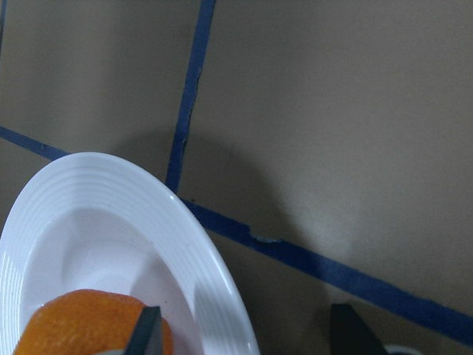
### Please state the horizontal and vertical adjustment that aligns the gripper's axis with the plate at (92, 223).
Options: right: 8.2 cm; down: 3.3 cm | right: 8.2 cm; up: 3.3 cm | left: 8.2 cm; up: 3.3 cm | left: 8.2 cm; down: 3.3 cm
left: 8.2 cm; up: 3.3 cm

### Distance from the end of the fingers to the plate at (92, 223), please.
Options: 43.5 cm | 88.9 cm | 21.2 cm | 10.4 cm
10.4 cm

